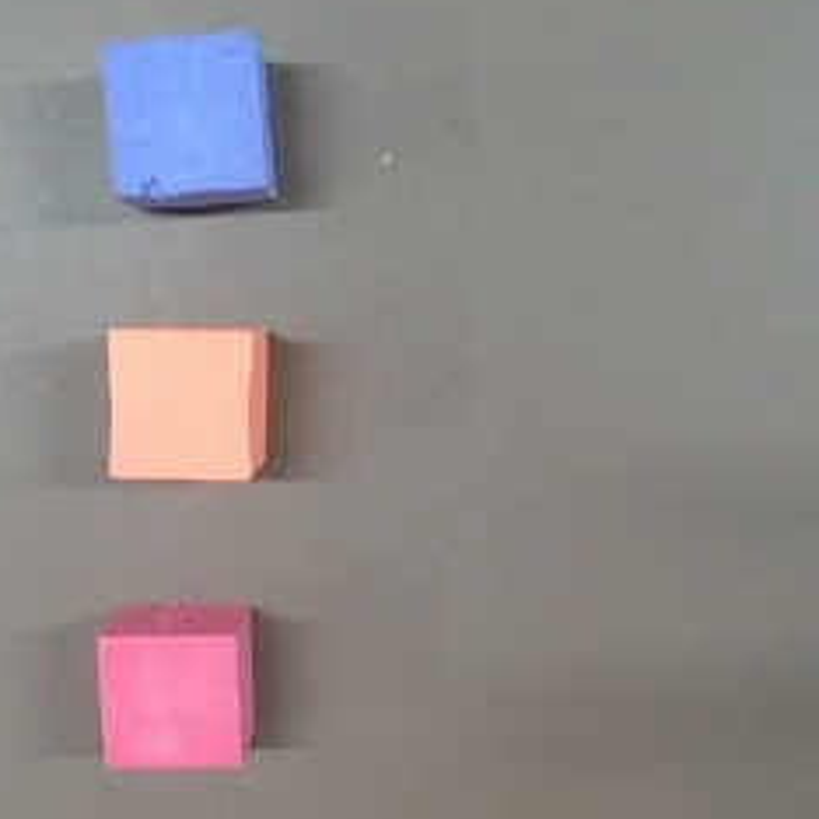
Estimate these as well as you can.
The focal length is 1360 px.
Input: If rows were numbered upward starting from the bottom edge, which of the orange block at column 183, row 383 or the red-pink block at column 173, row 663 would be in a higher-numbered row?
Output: the orange block
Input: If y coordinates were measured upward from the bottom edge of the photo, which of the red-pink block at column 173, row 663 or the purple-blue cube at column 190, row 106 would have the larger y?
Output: the purple-blue cube
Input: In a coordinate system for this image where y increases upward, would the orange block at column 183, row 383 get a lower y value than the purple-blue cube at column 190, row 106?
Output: yes
